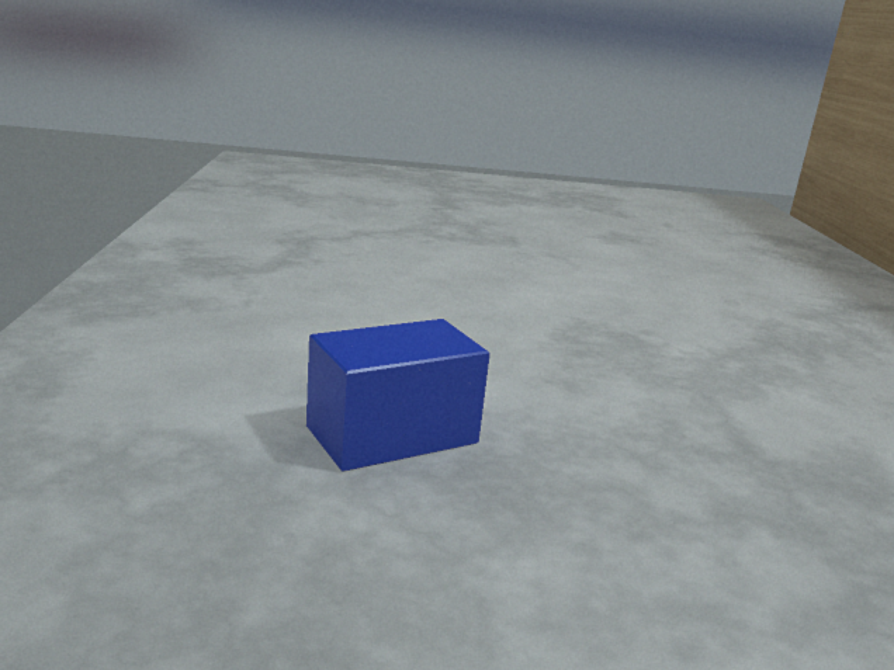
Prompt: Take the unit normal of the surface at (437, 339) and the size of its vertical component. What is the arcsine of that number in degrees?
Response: 90 degrees

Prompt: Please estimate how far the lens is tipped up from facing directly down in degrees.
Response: 68 degrees

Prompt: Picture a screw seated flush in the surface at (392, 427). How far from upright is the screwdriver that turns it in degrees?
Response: 90 degrees

